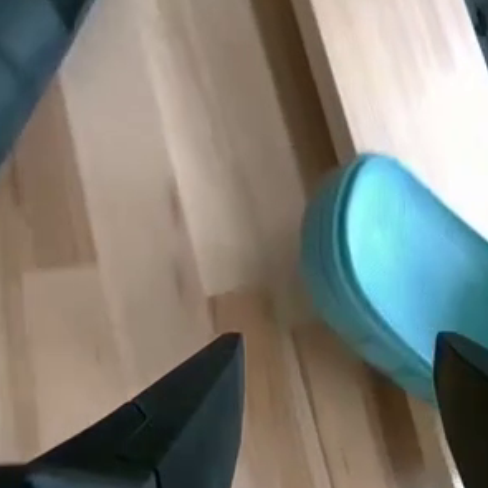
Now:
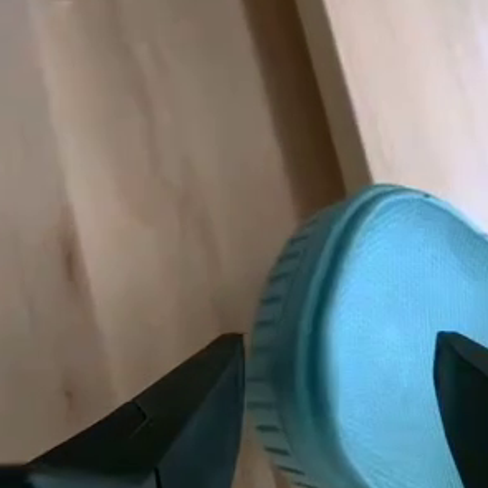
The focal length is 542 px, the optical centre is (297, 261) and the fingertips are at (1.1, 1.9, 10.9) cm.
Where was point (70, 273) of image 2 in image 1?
[176, 217]
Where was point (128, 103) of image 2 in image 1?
[201, 113]
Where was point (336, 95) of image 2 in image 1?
[330, 100]
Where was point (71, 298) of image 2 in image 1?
[177, 230]
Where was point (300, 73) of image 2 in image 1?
[299, 93]
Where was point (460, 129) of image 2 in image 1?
[411, 131]
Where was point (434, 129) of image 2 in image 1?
[394, 128]
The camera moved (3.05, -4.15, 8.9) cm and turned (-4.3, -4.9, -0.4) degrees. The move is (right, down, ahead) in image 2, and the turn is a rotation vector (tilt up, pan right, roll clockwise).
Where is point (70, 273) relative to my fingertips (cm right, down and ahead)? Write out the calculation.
Same point in image 1: (176, 217)
Lens distortion: small
Without the rotation = (176, 217) rotated by (4.3, 4.9, 0.4) degrees = (223, 176)
Shift in x = 223 − 70 = 153 px
Pixels from centre = 223 − 297 = -74 px
Depth = (focal length × move right − pixels from centre × move ahead) ÷ shift = (542 × 3.05 − (-74) × 8.9) ÷ 153 = (1653.1 − (-658.6)) ÷ 153 = 2311.7 ÷ 153 = 15.1 cm
Right of the camera = (x − centre x) × depth ÷ focal length = (70 − 297) × 15.1 ÷ 542 = -6.3 cm
Down from the camera = (y − centre y) × depth ÷ focal length = (273 − 261) × 15.1 ÷ 542 = 0.3 cm
From the fingertips = (right, down, depth) − fingertips = (-6.3, 0.3, 15.1) − (1.1, 1.9, 10.9) = (-7.4, -1.6, 4.2) cm
Is that point where the fingertips would close? no
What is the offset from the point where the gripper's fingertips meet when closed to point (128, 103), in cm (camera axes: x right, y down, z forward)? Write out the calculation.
Same point in image 1: (201, 113)
Lens distortion: small
Without the rotation = (201, 113) rotated by (4.3, 4.9, 0.4) degrees = (248, 70)
Shift in x = 248 − 128 = 120 px
Pixels from centre = 248 − 297 = -49 px
Depth = (focal length × move right − pixels from centre × move ahead) ÷ shift = (542 × 3.05 − (-49) × 8.9) ÷ 120 = (1653.1 − (-436.1)) ÷ 120 = 2089.2 ÷ 120 = 17.4 cm
Right of the camera = (x − centre x) × depth ÷ focal length = (128 − 297) × 17.4 ÷ 542 = -5.4 cm
Down from the camera = (y − centre y) × depth ÷ focal length = (103 − 261) × 17.4 ÷ 542 = -5.1 cm
From the fingertips = (right, down, depth) − fingertips = (-5.4, -5.1, 17.4) − (1.1, 1.9, 10.9) = (-6.5, -7.0, 6.5) cm
Is that point where the fingertips would close? no
